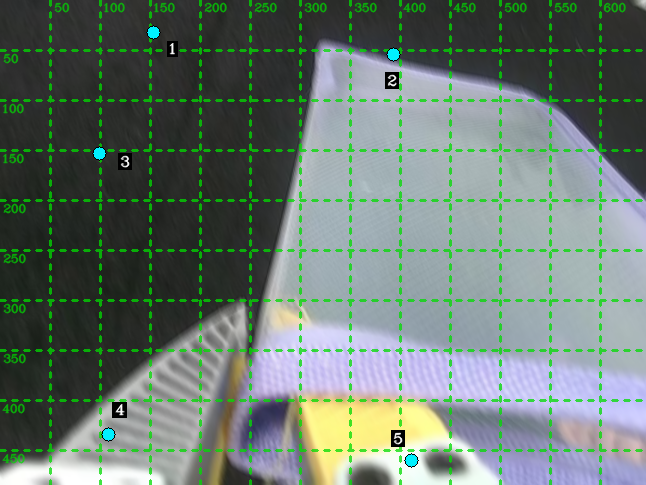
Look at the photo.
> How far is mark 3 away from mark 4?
Looks like 18 cm.
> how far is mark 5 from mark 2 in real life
That's roughly 22 cm.
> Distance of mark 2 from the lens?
The depth is 25 cm.
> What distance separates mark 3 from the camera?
Roughly 23 cm.
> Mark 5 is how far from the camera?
It's about 8 cm away.
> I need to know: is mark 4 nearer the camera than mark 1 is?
Yes
